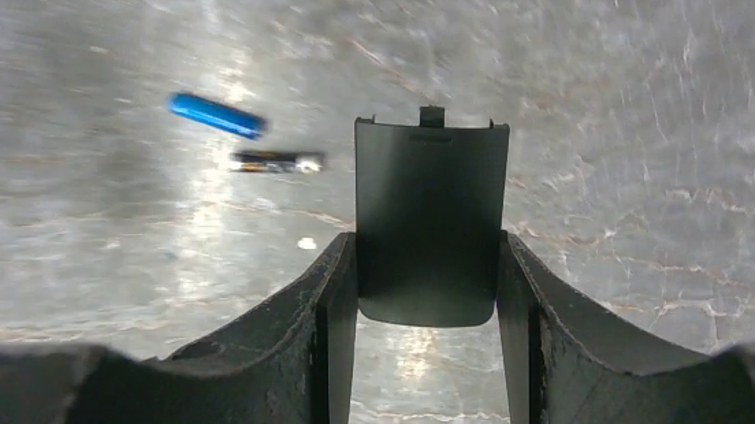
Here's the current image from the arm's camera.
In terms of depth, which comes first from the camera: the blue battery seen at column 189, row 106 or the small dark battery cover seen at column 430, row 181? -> The small dark battery cover.
